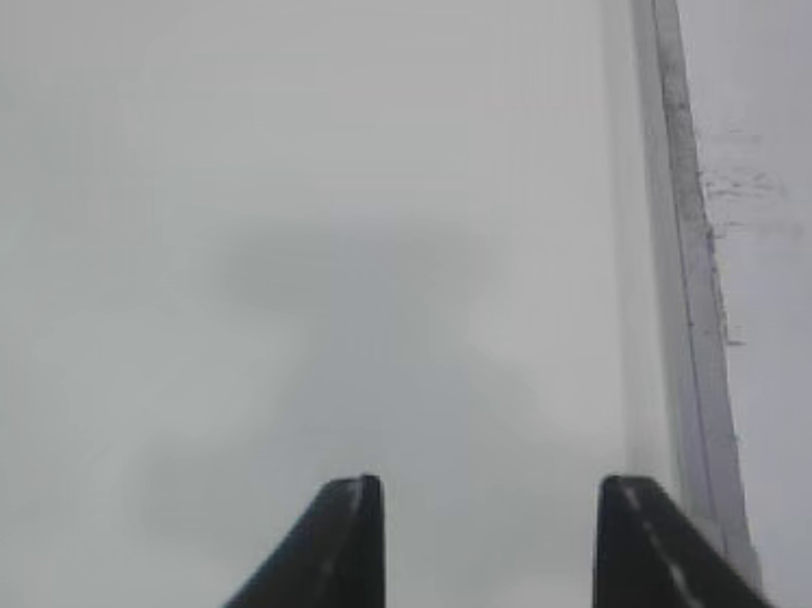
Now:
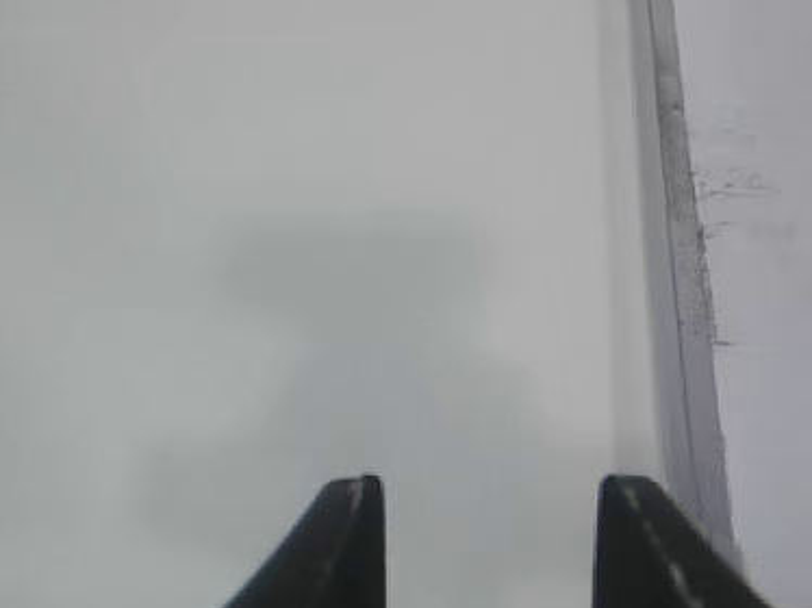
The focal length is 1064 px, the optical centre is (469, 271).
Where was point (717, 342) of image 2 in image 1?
[729, 341]
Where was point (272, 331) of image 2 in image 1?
[282, 332]
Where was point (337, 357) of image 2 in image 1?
[348, 358]
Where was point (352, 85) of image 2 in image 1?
[358, 86]
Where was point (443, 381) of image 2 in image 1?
[454, 382]
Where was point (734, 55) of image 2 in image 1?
[739, 55]
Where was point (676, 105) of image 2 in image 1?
[682, 105]
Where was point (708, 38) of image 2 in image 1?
[713, 38]
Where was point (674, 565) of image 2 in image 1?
on the gripper
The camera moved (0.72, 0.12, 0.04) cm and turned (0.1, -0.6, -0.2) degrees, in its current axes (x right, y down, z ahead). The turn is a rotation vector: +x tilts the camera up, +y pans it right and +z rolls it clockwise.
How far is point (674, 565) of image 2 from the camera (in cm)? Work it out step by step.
Match in image 1: it moves with the camera, so can't triangulate
Estimated depth ≈ 9.5 cm
